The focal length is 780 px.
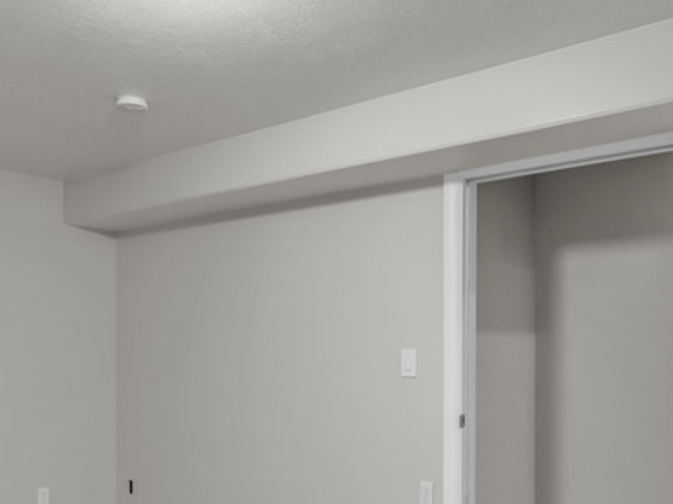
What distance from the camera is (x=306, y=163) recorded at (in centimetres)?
353

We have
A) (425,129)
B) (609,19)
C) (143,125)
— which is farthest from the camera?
(143,125)

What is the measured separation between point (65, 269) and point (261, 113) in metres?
1.99

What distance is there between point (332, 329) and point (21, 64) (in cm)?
178

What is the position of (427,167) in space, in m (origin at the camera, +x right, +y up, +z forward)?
(0.39, 0.34, 3.36)

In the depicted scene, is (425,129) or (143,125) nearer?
(425,129)

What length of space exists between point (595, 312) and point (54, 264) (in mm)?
3144

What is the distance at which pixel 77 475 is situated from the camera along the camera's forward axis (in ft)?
15.5

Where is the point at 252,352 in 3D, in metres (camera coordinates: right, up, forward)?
(-0.45, -0.56, 4.23)

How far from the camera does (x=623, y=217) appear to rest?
4056mm

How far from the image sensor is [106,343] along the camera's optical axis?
16.4 ft

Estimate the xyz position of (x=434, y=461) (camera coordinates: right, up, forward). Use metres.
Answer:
(0.44, -0.95, 3.40)

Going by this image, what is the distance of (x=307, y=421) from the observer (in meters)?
3.92

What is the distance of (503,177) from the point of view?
11.0ft

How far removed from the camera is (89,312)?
493 cm

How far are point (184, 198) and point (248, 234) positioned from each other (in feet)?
1.40

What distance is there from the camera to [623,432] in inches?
154

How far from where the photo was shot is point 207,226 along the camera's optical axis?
4.58 meters

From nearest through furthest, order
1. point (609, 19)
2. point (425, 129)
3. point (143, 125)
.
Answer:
1. point (609, 19)
2. point (425, 129)
3. point (143, 125)

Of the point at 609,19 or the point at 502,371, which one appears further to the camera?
the point at 502,371

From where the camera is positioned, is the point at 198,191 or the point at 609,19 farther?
the point at 198,191

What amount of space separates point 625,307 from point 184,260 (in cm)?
249

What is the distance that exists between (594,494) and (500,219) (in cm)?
154
